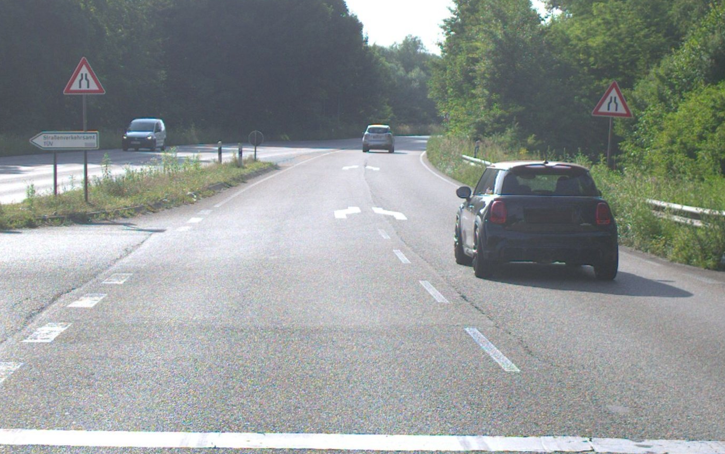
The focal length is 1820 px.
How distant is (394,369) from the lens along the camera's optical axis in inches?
506

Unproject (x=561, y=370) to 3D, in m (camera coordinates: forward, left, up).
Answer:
(13.05, -1.42, -1.01)

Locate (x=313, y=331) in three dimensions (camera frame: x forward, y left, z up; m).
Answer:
(15.37, 0.41, -0.87)

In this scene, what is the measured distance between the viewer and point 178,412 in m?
10.6

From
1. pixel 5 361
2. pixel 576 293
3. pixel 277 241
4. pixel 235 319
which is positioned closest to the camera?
pixel 5 361

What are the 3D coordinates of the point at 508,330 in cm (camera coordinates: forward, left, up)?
(1600, -128, -90)

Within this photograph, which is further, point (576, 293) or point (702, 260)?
point (702, 260)

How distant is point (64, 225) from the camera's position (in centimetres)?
3211

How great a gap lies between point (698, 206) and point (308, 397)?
17734 millimetres

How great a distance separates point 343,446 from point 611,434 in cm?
160

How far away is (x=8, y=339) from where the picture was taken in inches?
560

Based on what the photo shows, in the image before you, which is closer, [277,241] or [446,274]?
[446,274]

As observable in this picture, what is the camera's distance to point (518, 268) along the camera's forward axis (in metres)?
21.1

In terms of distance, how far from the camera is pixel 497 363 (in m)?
13.4

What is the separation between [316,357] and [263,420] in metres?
3.22

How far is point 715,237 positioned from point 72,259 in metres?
8.92

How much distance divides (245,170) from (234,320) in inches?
1593

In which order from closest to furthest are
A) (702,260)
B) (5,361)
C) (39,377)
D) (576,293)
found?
(39,377), (5,361), (576,293), (702,260)

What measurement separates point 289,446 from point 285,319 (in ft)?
23.0

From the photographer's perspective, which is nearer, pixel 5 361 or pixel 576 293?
pixel 5 361

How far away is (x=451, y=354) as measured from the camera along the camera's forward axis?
1391cm

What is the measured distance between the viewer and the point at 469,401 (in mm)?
11275

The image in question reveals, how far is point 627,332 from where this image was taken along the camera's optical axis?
15860mm
